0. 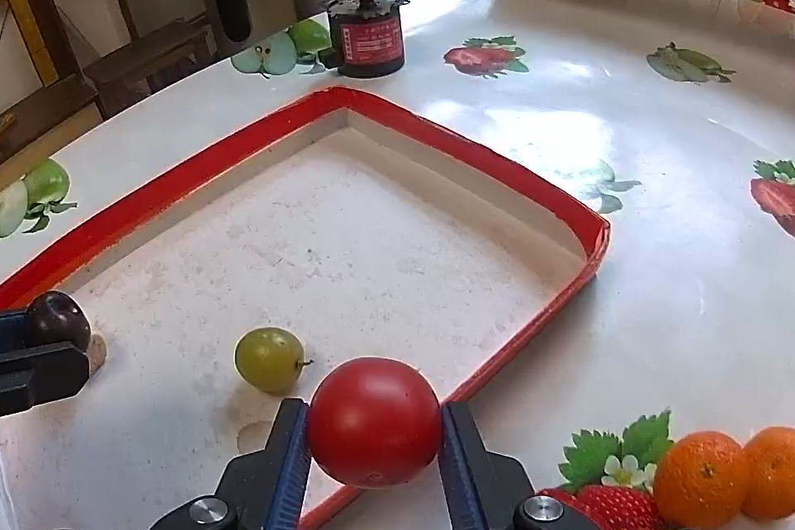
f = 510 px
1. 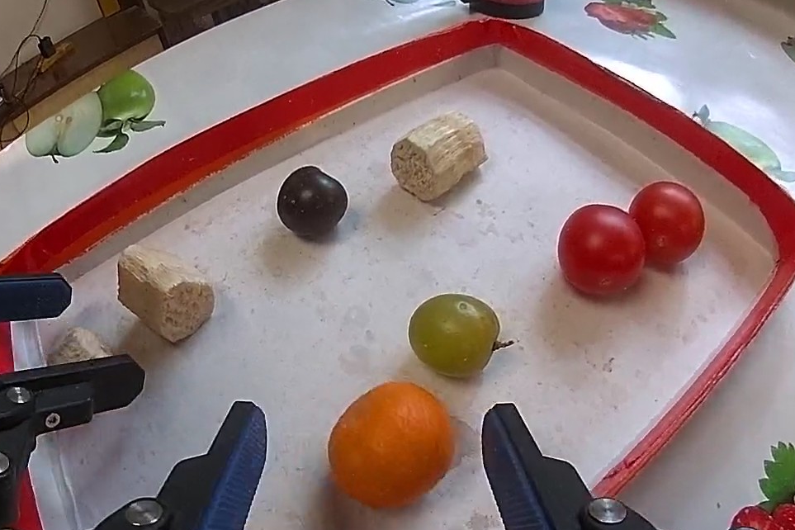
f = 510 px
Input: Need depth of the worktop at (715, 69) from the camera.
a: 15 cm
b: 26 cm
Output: b
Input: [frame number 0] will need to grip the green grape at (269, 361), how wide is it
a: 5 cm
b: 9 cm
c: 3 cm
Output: c
